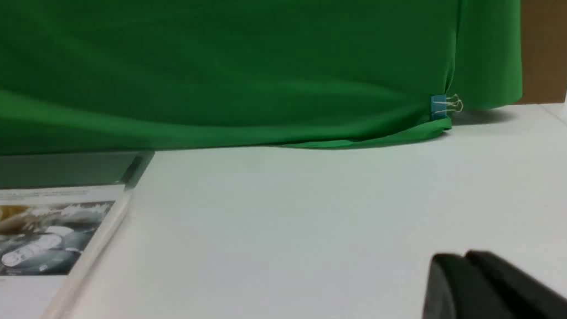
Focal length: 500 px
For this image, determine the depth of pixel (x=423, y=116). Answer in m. The camera is 0.610 m from pixel (x=423, y=116).
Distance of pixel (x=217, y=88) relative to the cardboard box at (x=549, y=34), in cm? I get 41.6 cm.
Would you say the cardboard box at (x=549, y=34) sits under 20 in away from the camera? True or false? False
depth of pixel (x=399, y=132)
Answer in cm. That's 60.5 cm.
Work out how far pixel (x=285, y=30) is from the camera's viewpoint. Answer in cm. Its depth is about 57.3 cm.
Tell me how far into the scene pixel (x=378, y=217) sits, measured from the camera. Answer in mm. It's roughly 458 mm from the lens.
